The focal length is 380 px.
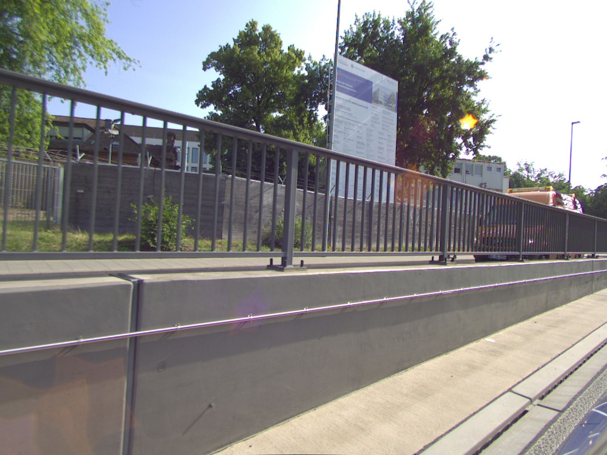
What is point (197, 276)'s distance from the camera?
734 cm

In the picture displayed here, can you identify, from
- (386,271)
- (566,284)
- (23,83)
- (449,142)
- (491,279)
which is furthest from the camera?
(449,142)

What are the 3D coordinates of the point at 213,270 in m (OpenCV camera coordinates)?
(-1.99, 0.90, 8.28)

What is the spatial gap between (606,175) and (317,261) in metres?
95.2

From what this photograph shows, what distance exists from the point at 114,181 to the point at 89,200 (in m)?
0.88

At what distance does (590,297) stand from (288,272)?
6.37 metres

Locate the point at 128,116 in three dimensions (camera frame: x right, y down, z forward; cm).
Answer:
(-103, -63, 220)

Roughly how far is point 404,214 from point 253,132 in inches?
80.6

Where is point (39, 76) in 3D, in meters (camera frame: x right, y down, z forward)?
(-1.33, -0.73, 1.87)

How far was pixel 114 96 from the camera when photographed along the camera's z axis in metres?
2.12

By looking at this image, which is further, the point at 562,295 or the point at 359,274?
the point at 359,274

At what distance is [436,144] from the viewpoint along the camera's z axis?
1093 inches

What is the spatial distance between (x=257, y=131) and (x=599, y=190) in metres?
85.3

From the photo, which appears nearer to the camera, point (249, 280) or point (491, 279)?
point (491, 279)

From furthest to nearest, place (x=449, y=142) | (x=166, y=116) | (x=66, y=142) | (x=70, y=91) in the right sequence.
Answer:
(x=66, y=142), (x=449, y=142), (x=166, y=116), (x=70, y=91)

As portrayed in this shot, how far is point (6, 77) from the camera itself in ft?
5.94

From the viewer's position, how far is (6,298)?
4.39 m

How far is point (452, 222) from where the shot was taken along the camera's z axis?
15.5 feet

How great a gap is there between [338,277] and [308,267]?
2484 millimetres

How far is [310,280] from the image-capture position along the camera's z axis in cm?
710

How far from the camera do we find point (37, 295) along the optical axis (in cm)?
465

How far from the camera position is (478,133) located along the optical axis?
28.8m

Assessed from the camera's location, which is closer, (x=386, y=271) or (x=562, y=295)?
(x=562, y=295)
